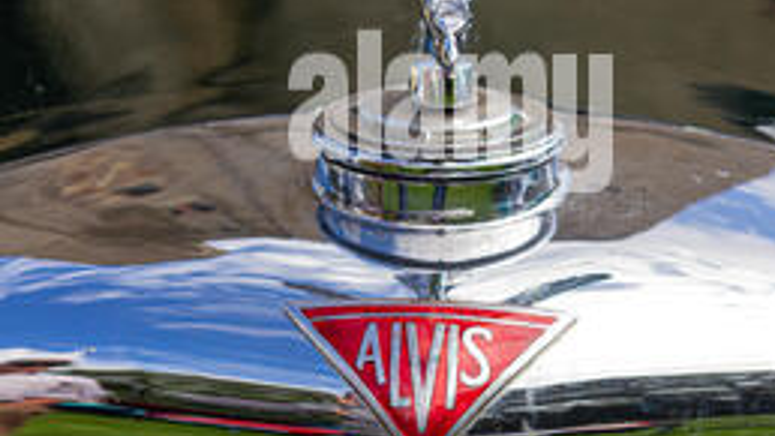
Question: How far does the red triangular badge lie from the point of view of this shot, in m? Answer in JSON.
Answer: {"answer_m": 0.693}

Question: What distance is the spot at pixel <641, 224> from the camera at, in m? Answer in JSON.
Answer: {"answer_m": 0.720}

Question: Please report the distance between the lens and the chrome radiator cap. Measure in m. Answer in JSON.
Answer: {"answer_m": 0.708}

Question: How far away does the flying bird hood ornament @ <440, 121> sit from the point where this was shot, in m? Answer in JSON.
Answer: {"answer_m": 0.715}

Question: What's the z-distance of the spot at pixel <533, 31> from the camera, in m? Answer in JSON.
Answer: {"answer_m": 0.780}

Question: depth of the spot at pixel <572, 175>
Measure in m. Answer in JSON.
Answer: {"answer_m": 0.729}

